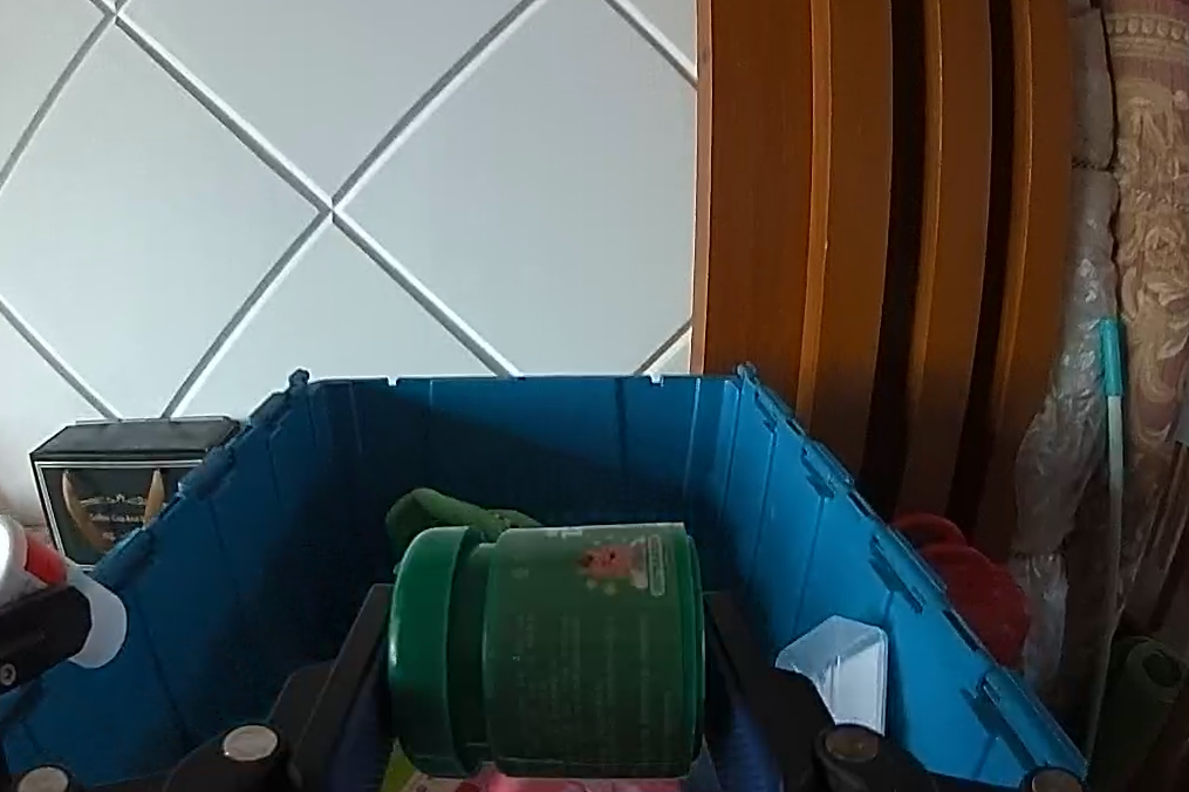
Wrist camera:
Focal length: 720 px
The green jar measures 0.043 m across.
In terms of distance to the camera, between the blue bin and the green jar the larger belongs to the blue bin.
